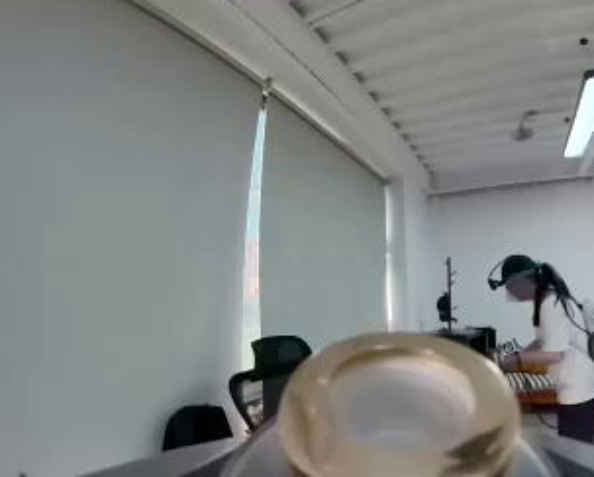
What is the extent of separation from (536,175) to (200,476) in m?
4.18

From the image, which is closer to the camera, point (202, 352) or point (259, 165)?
point (202, 352)

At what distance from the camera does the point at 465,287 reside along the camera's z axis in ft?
10.53

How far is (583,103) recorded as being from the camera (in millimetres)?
1370

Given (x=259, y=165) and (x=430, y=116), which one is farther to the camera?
(x=430, y=116)

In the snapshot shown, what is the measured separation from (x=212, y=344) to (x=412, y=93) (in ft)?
7.82

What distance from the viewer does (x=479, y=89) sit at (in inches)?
81.47

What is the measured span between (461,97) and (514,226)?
6.068ft

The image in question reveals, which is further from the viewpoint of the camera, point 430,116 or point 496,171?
point 496,171

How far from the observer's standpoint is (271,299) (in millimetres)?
1703

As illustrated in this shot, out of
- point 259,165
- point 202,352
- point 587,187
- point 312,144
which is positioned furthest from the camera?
point 587,187

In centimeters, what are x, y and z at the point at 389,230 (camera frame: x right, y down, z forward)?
(97.2, -10.1, 308.9)

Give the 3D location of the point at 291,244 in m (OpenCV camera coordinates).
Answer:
(-0.039, 0.036, 1.918)

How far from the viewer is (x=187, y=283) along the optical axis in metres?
1.37

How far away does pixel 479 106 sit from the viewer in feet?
7.48

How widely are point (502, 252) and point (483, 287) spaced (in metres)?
0.52

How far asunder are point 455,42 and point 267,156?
1483 millimetres

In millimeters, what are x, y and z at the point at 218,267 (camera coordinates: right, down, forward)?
(-391, 140, 1517)

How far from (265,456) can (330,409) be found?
0.095 ft

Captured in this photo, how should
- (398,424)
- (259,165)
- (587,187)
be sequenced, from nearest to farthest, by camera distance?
(398,424), (259,165), (587,187)

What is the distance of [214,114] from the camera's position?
1608mm

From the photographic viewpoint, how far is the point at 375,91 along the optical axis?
2.37 metres

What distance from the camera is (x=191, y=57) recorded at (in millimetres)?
1511
